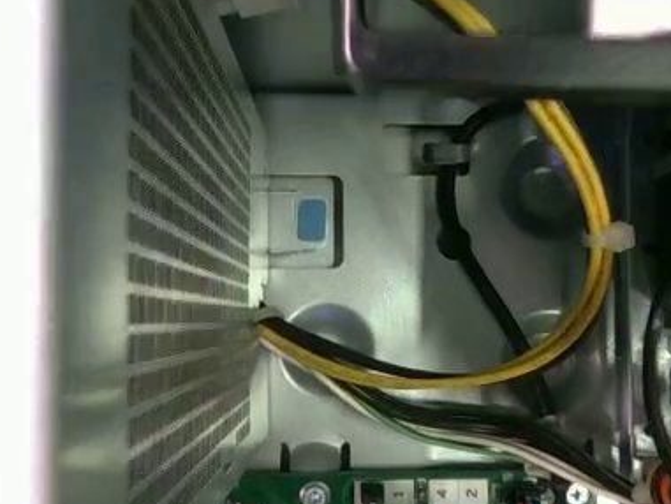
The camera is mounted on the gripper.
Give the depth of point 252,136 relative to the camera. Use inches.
7 in.
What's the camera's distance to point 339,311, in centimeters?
20 cm.
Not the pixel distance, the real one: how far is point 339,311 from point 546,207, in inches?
3 in.
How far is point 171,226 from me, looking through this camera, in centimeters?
9 cm.
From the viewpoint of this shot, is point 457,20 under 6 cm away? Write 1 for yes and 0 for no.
0
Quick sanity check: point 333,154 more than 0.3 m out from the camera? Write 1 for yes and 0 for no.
0
